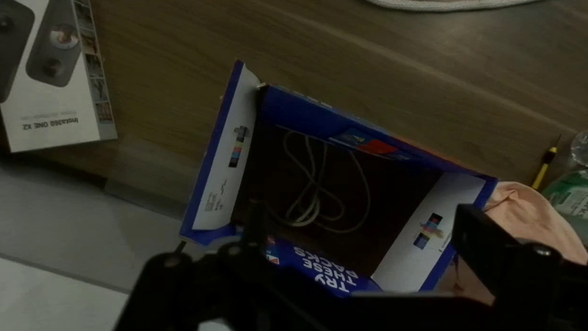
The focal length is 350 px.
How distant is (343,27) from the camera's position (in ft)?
1.72

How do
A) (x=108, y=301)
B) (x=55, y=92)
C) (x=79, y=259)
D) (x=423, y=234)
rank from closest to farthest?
(x=108, y=301)
(x=79, y=259)
(x=423, y=234)
(x=55, y=92)

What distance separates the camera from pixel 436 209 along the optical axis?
14.25 inches

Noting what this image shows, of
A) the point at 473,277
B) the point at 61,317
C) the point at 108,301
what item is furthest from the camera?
the point at 473,277

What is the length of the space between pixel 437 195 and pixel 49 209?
0.42 meters

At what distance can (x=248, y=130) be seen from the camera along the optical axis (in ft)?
1.05

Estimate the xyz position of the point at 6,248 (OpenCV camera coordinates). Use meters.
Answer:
(-0.236, 0.068, 0.287)

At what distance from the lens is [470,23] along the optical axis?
537 mm

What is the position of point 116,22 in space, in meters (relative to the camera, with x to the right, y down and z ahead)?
(-0.250, -0.201, 0.493)

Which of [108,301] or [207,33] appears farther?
[207,33]

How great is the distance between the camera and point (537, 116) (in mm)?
566

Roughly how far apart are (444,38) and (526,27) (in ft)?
0.44

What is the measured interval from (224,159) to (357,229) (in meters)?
0.32

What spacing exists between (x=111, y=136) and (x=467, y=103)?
535 millimetres

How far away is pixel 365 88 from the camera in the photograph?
538 millimetres

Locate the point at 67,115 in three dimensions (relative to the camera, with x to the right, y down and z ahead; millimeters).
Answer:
(-278, -62, 430)

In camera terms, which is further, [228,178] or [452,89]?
[452,89]

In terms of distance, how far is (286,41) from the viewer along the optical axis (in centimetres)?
51.9

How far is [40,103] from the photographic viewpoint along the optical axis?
1.392 feet

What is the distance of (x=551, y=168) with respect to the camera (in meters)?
0.58

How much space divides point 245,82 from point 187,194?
290mm

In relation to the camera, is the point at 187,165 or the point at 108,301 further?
the point at 187,165

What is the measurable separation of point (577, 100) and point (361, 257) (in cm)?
43.6
